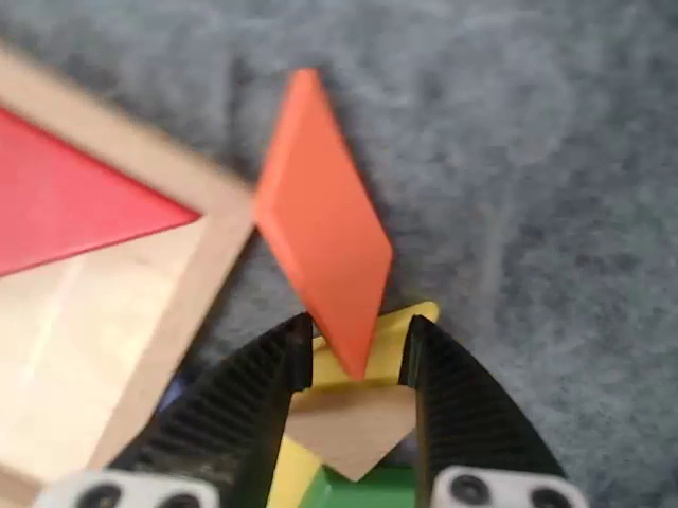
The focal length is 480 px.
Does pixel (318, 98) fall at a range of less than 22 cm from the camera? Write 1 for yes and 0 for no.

1

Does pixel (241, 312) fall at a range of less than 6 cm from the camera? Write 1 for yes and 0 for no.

0

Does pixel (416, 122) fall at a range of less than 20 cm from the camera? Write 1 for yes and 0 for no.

1

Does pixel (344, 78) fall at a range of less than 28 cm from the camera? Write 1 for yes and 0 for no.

1

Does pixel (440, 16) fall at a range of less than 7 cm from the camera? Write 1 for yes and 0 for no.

0

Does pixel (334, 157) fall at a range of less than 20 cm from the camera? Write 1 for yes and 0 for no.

1

